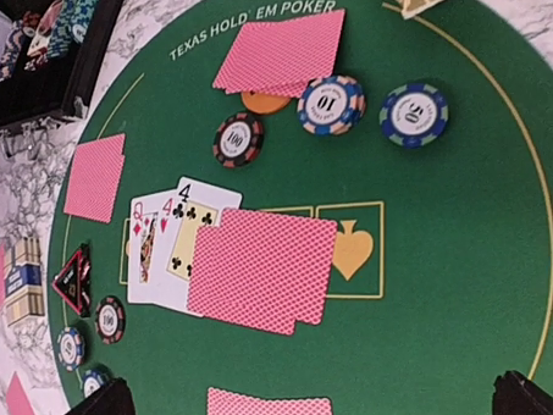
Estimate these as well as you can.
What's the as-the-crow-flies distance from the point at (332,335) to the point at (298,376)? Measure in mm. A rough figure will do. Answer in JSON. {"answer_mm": 35}
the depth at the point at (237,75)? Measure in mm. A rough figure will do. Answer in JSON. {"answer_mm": 308}
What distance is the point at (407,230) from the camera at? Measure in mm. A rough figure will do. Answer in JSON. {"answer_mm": 228}
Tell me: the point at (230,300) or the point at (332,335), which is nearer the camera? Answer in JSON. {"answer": "point at (332,335)"}
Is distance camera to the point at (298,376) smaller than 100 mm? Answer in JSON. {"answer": false}
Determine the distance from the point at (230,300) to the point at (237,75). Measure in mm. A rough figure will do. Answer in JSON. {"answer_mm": 165}
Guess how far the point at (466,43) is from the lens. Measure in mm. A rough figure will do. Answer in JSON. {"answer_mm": 229}
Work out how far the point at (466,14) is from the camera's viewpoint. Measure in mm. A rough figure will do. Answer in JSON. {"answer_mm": 232}
